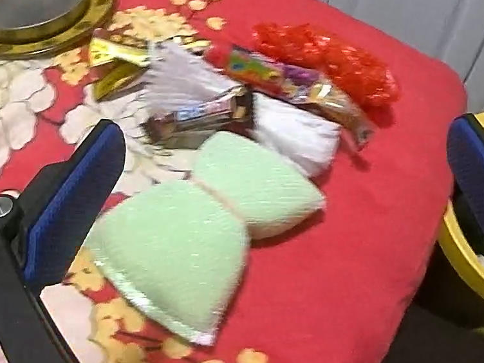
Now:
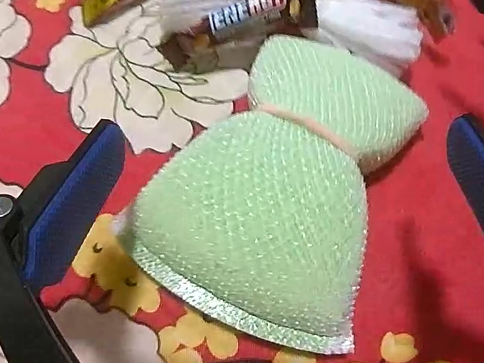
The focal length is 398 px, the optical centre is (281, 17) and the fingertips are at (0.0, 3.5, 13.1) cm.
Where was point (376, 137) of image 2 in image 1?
[268, 214]
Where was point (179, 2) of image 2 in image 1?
[159, 96]
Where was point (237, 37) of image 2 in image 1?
[195, 128]
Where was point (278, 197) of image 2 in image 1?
[190, 238]
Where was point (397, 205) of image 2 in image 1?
[278, 264]
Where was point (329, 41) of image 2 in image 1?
[262, 141]
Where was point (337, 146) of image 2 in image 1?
[235, 214]
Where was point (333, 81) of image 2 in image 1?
[249, 170]
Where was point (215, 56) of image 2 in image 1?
[180, 138]
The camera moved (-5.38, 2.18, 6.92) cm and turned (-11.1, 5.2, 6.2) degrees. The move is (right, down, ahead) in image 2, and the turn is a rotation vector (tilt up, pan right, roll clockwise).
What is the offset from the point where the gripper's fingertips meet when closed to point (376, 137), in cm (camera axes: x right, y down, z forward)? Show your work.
Same point in image 1: (268, 214)
Lens distortion: noticeable, but triangulation still works here
With the camera's turn undone = (268, 214) rotated by (11.1, -5.2, -6.2) degrees = (250, 128)
Shift in x = 250 - 376 = -126 px
Pixels from centre = 250 - 281 = -31 px
Depth = (focal length * move right - pixels from centre * move ahead) / shift = (398 * (-5.38) - (-31) * 6.92) / (-126) = (-2141.24 - (-214.52)) / (-126) = -1926.72 / (-126) = 15.3 cm
Right of the camera: about 3.8 cm
Down from the camera: about 4.8 cm
From the fingertips = (right, down, depth) - fingertips = (3.8, 4.8, 15.3) - (0.0, 3.5, 13.1) = (3.8, 1.3, 2.2) cm
Between the fingers? no
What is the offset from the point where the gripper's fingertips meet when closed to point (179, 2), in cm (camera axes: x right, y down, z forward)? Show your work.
Same point in image 1: (159, 96)
Lens distortion: too large to triangulate
Depth: about 19.5 cm
Right of the camera = (x - centre x) * depth / focal length = (179 - 281) * 19.5 / 398 = -5.0 cm
Down from the camera = (y - centre y) * depth / focal length = (2 - 17) * 19.5 / 398 = -0.7 cm
From the fingertips = (right, down, depth) - fingertips = (-5.0, -0.7, 19.5) - (0.0, 3.5, 13.1) = (-5.0, -4.2, 6.4) cm
Between the fingers? no
